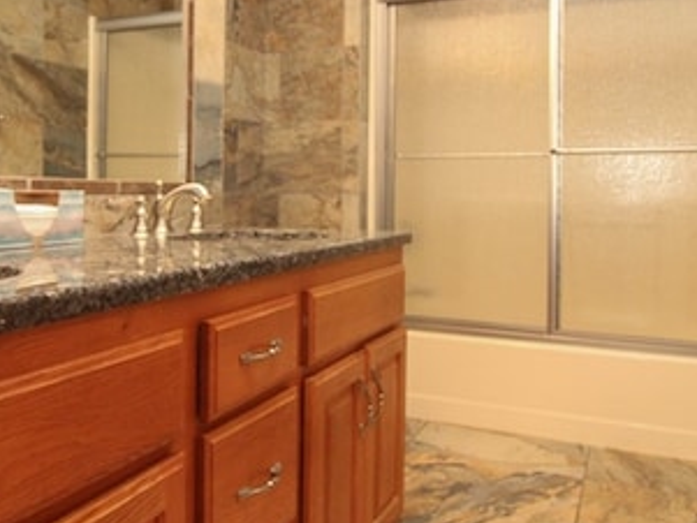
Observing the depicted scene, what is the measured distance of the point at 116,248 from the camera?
1231mm

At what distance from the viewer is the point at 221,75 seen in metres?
1.87

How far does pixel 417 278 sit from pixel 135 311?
7.42 feet

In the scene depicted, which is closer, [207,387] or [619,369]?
[207,387]

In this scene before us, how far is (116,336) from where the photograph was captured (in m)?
0.74

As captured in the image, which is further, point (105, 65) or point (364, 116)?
point (364, 116)

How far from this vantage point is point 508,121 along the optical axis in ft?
9.11

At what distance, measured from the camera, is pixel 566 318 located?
8.96 feet

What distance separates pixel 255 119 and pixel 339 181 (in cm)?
43

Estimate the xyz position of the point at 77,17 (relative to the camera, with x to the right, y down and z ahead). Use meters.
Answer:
(-0.59, -0.53, 1.39)

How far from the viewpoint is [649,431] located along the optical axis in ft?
8.29

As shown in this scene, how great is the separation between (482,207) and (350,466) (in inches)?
67.3

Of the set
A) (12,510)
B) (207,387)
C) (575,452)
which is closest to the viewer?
(12,510)

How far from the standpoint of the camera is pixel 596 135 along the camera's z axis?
8.66 ft

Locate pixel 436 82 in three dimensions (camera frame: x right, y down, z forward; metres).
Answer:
(0.36, -0.77, 2.87)

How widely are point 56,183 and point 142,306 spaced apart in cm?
72

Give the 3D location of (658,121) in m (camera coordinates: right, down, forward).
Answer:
(1.13, -0.52, 2.56)

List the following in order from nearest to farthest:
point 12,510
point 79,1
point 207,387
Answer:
point 12,510, point 207,387, point 79,1

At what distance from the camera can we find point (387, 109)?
2.91 metres

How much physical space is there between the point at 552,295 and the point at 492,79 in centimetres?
90

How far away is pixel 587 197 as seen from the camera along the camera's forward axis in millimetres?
2679

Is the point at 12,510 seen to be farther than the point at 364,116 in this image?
No

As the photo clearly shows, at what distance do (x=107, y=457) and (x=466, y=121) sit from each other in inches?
94.1
